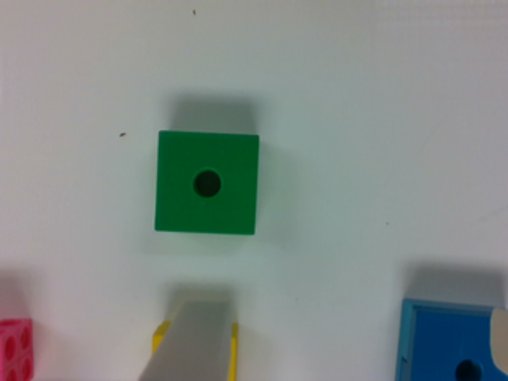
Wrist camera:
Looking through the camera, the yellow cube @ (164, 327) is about 30.2 cm away.
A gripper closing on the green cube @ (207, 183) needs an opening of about 5.8 cm.
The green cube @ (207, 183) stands 2.9 cm high.
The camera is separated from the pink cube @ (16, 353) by 29.5 cm.
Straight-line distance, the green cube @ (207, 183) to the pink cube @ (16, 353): 15.3 cm.
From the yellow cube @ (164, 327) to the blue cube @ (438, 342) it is 16.5 cm.
